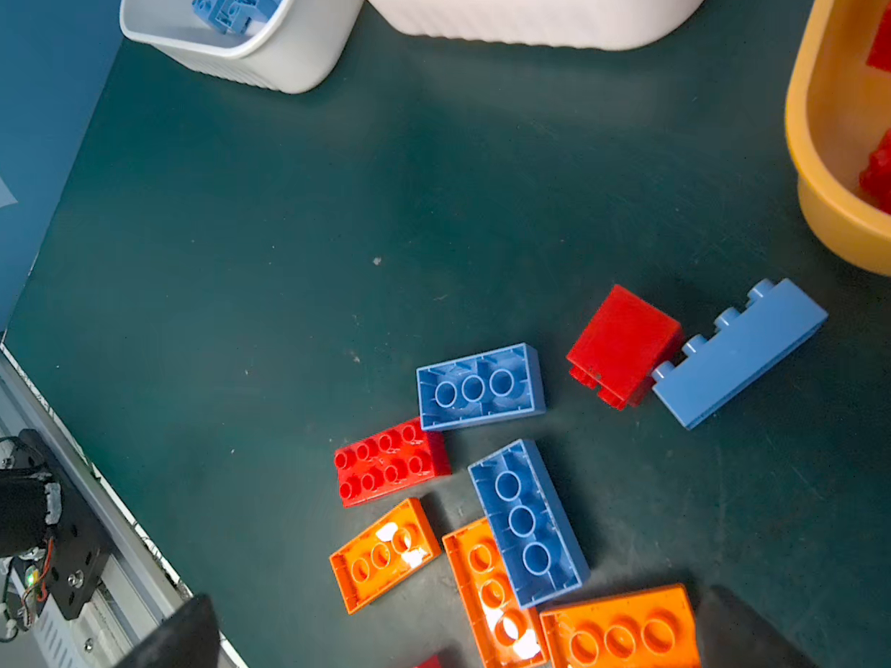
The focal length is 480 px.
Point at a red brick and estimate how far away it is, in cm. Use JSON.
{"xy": [620, 348], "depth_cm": 21.6}
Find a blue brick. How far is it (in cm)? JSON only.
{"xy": [740, 350], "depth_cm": 19.2}
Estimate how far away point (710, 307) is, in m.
0.227
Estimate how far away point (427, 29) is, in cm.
33.2
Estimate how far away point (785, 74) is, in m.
0.230
